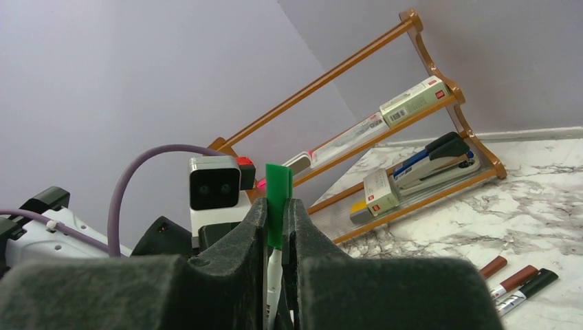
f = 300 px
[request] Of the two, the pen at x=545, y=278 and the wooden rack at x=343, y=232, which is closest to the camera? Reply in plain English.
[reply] The pen.
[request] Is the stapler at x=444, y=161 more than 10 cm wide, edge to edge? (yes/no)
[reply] No
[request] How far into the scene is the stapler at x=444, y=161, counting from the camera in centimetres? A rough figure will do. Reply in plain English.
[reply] 55 cm or so.
